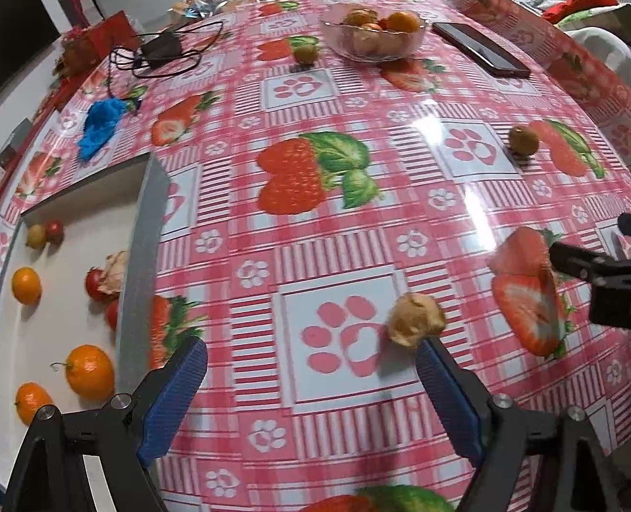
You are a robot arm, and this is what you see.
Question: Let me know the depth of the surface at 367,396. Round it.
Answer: 13 centimeters

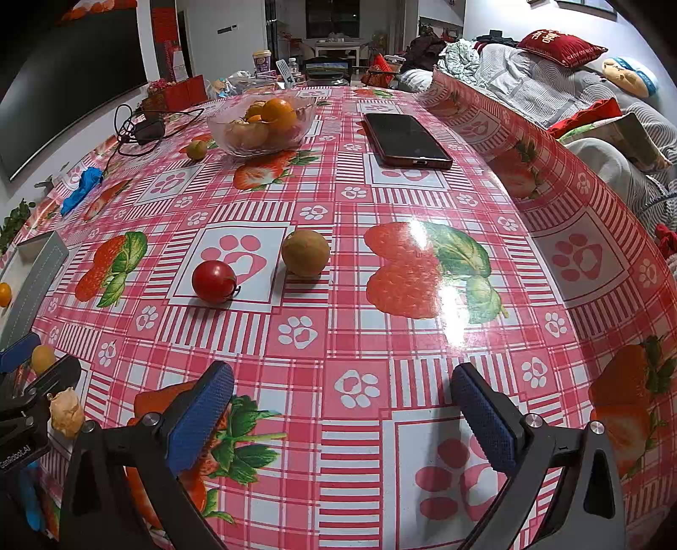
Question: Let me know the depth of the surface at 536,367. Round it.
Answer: 11 centimeters

